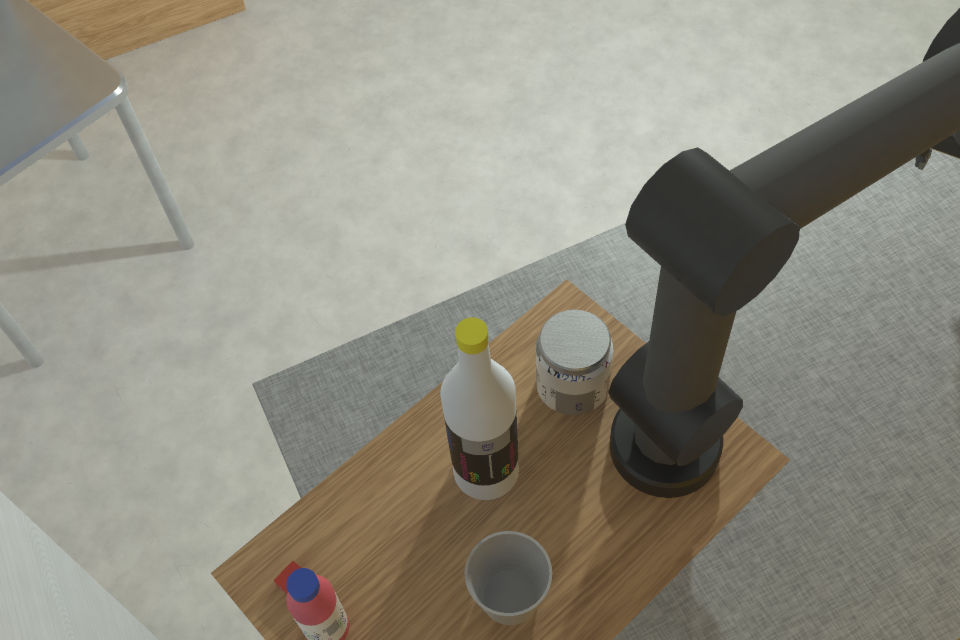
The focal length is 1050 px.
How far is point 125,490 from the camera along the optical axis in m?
1.913

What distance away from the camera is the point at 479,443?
3.532 ft

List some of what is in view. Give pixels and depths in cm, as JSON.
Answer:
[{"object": "jar", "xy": [573, 362], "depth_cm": 116.8}, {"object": "cup", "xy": [508, 576], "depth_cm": 114.5}]

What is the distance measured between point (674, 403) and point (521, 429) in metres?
0.244

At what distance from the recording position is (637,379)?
1094mm

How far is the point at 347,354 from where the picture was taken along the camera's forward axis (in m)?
1.314

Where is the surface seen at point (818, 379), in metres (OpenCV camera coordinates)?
(0.406, 0.071, 1.262)

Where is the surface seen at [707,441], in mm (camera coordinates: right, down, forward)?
(241, 129, 1114)

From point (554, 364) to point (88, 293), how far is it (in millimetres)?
1331

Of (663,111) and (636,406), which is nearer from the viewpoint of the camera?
(636,406)

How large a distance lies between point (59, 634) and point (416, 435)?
1.575 feet

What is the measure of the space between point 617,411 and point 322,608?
405mm

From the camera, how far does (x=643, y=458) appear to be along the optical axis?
1.179m

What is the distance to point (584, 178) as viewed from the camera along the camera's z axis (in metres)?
2.258

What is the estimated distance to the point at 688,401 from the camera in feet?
3.443

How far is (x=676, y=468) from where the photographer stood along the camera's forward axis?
1.170 m

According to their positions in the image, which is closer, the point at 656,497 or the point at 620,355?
the point at 656,497

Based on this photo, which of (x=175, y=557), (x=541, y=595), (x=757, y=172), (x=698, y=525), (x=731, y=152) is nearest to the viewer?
(x=757, y=172)
